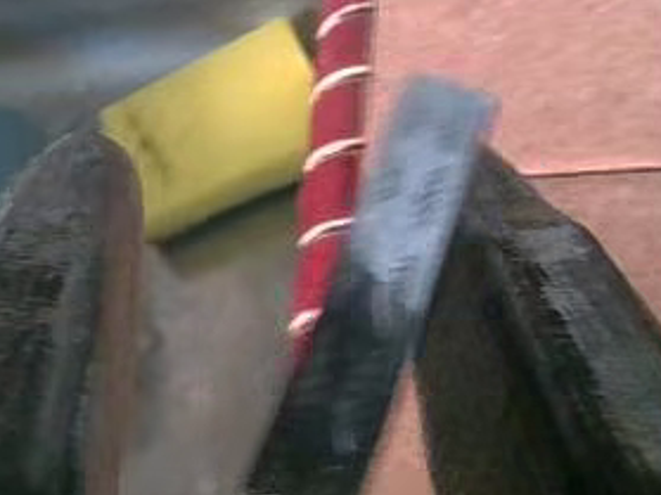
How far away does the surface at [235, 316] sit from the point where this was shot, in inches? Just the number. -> 14.6
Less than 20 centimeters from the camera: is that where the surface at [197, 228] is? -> no
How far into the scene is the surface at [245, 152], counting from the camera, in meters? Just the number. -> 0.373
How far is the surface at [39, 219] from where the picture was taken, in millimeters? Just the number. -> 77
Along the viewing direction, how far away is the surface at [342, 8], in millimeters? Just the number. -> 228
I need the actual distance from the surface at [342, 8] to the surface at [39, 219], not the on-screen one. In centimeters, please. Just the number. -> 16.3
